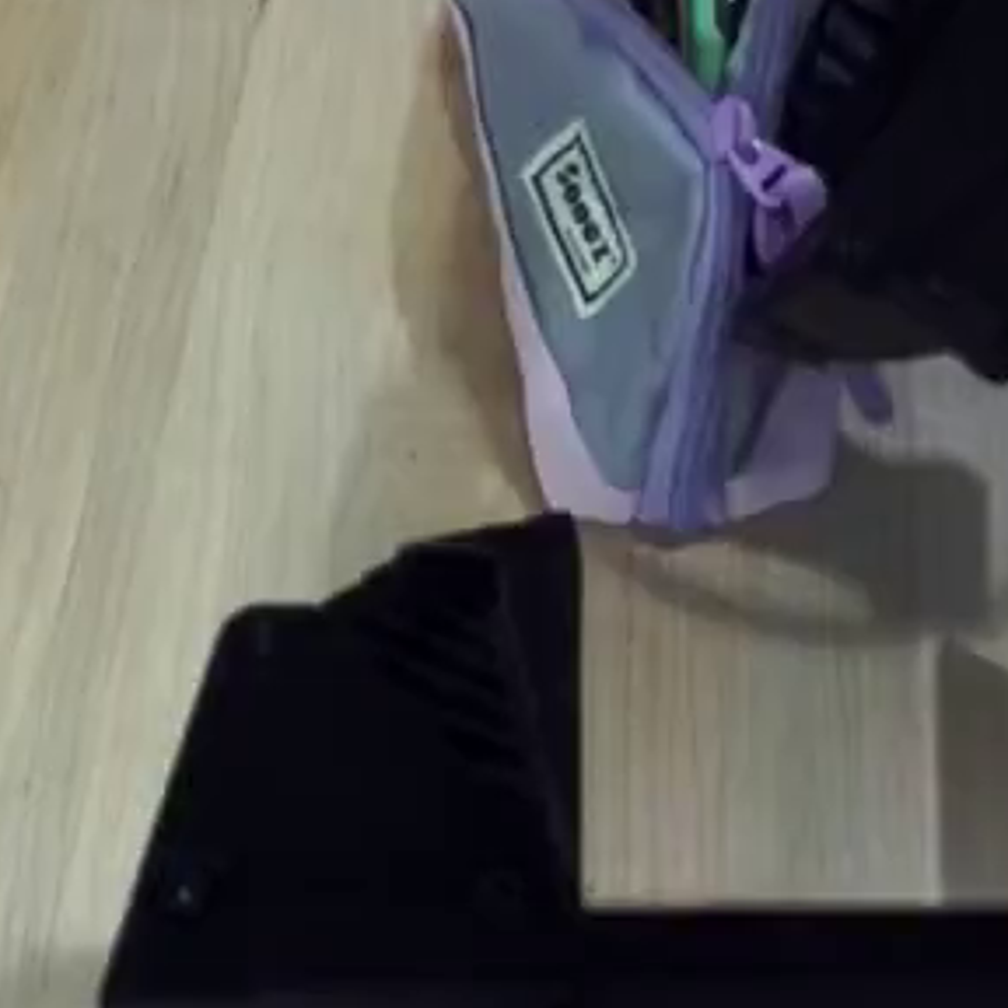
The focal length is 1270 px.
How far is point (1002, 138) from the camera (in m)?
0.170
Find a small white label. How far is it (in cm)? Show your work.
Location: (596, 253)
Opposite edges: (550, 140), (612, 296)
Size in the image = √((612 − 550)² + (296 − 140)²) = 168 px
Real size ≈ 3.7 cm
Distance = focal length × real size ÷ size in the image = 1270 × 3.7 ÷ 168 = 28.0 cm
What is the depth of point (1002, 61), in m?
0.173
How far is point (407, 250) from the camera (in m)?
0.331
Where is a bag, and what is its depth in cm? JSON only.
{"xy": [642, 183], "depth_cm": 25.4}
